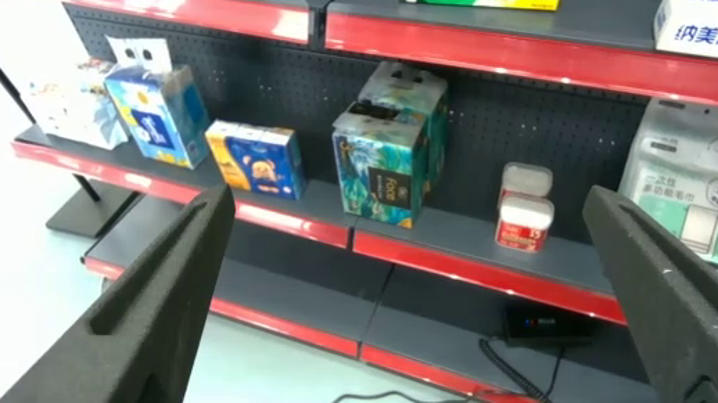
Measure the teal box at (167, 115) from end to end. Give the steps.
Actual size: about 19.8 cm
Edge pixels: (142, 68), (194, 167)
Apparent size = sqrt((194 - 142)^2 + (167 - 68)^2) = 112 px
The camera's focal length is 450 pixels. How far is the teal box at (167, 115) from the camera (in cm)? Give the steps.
Distance from the camera = focal length * actual size / apparent size = 450 * 19.8 / 112 = 79.6 cm
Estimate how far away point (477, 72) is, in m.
0.809
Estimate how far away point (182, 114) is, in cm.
84.7
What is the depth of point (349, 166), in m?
0.743
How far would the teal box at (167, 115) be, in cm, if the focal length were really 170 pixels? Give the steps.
Distance from the camera = focal length * actual size / apparent size = 170 * 19.8 / 112 = 30.1 cm
